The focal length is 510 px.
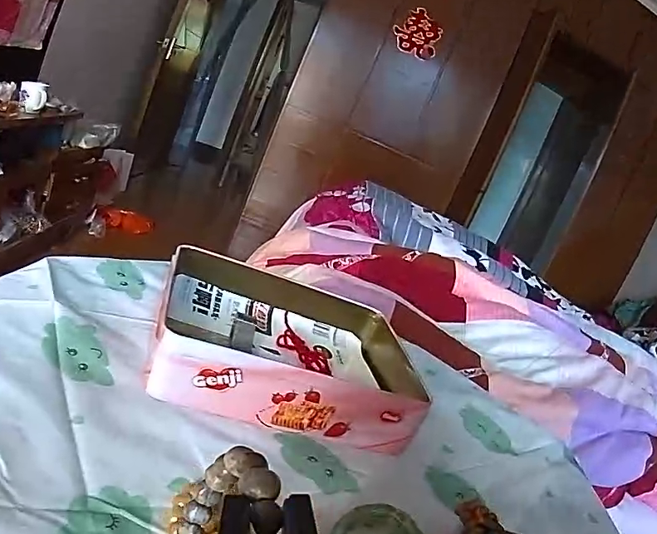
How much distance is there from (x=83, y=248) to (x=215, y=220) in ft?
4.114

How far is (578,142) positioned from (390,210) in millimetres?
2471

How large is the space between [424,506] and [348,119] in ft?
9.739

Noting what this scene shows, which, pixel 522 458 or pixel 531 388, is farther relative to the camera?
pixel 531 388

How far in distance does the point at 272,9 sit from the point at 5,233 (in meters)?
3.306

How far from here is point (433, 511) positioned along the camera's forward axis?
303mm

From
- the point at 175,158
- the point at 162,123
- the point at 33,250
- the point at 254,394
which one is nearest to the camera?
the point at 254,394

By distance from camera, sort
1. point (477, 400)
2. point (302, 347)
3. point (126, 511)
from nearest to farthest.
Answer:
point (126, 511) < point (302, 347) < point (477, 400)

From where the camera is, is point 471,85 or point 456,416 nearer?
point 456,416

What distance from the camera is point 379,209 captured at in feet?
4.937

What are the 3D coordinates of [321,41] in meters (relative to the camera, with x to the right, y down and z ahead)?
(-0.001, -1.413, 2.958)

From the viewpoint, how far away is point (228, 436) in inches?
11.31

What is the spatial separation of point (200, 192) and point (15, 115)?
242.1 cm

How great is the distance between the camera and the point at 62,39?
6.110 feet

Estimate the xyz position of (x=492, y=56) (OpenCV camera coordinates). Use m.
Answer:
(1.043, -1.357, 2.910)

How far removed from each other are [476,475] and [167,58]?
3.215 m

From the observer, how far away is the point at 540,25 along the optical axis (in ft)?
8.897

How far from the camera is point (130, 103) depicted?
9.364ft

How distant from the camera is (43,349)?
275 mm

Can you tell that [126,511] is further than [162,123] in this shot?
No

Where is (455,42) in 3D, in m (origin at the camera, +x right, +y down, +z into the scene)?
(0.807, -1.418, 2.903)

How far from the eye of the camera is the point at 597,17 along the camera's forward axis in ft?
9.091

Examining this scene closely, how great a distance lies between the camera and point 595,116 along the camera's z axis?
3.065 m
